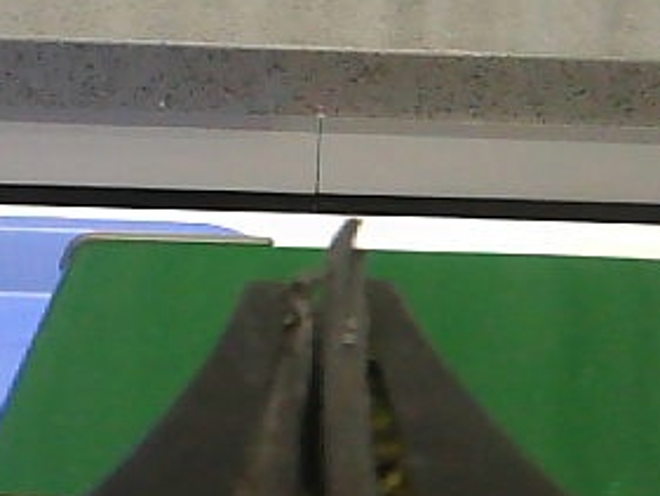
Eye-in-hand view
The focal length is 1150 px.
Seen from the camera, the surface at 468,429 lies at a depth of 0.088 metres.
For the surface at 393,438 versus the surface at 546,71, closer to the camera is the surface at 393,438.
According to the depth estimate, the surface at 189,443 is 0.086 metres from the camera.
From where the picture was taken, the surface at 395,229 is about 0.631 metres away.
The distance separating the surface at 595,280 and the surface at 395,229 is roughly 0.203 metres.
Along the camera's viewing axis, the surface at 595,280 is 0.439 metres out.
